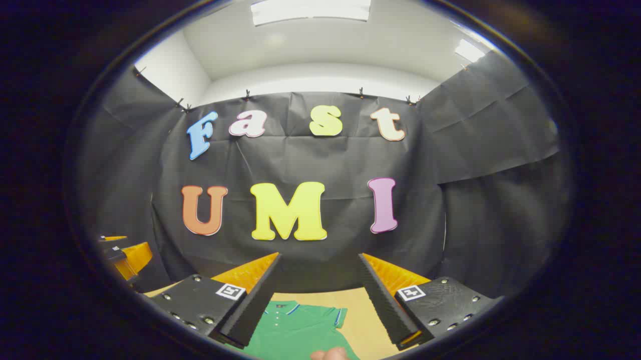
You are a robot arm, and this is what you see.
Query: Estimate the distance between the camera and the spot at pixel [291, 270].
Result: Depth: 67.0 centimetres.
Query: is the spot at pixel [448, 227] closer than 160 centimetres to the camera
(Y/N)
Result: Y
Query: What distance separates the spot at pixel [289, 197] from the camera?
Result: That's 77.5 centimetres.
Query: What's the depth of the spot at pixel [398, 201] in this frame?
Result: 80.5 centimetres.
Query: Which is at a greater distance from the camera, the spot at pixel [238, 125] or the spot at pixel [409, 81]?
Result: My answer is the spot at pixel [409, 81].
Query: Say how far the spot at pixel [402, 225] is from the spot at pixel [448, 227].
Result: About 32.4 centimetres.
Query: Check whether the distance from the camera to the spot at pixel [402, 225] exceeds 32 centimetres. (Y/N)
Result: Y
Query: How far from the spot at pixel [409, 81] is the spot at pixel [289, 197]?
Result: My estimate is 197.4 centimetres.
